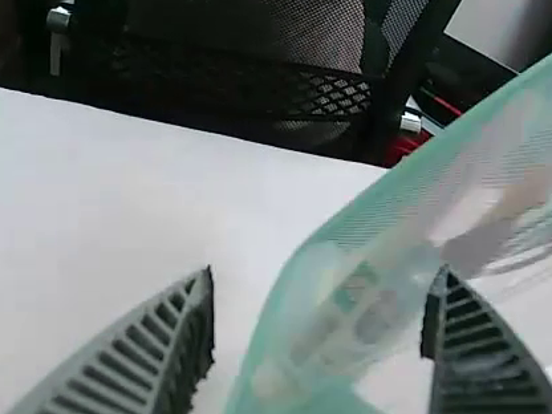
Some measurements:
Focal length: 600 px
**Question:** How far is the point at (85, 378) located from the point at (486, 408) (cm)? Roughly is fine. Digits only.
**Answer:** 6

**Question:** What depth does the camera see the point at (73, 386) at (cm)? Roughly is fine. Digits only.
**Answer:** 9

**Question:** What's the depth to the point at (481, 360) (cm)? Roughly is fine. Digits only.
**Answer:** 10

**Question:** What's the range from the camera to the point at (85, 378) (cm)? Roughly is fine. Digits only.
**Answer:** 9

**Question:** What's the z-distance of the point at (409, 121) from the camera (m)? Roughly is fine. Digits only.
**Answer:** 0.75

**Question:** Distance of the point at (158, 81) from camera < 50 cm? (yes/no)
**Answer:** No

